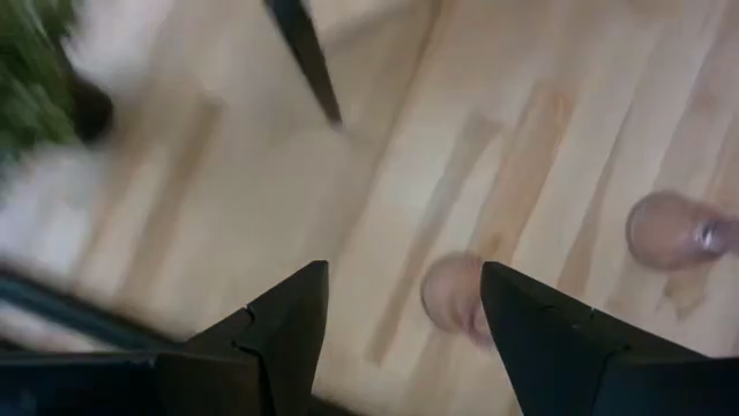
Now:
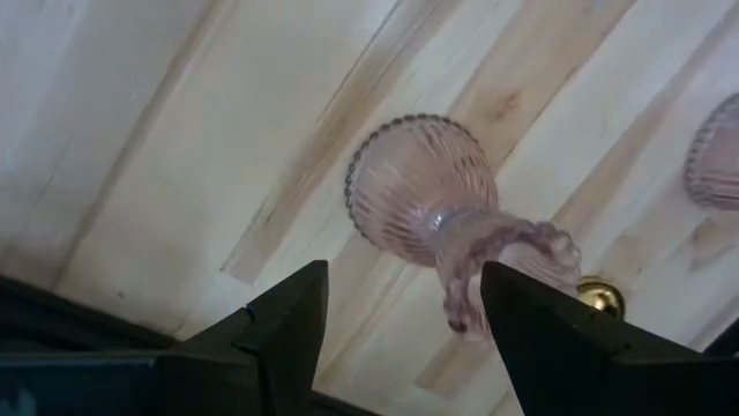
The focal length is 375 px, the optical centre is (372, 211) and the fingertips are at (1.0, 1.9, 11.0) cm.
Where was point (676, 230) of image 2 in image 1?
[648, 291]
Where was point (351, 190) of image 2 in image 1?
[426, 301]
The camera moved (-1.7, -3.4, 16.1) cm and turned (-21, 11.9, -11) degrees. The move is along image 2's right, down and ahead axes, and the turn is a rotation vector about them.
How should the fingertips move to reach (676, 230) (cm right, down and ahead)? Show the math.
Match in image 1: (648, 291)
Lens distortion: small
Without the rotation = (648, 291) rotated by (21, -11.9, 11) degrees = (532, 189)
Shift in x = 532 − 676 = -144 px
Pixels from centre = 532 − 372 = 160 px
Depth = (focal length × move right − pixels from centre × move ahead) ÷ shift = (375 × (-1.7) − 160 × 16.1) ÷ (-144) = (-637.5 − 2576) ÷ (-144) = -3213.5 ÷ (-144) = 22.3 cm
Right of the camera ≈ 18.3 cm
Down from the camera ≈ 1.2 cm
Offset = (right, down, depth) − fingertips = (18.3, 1.2, 22.3) − (1.0, 1.9, 11.0) = (17.3, -0.7, 11.3) cm
Is that point where the fingertips would close? no
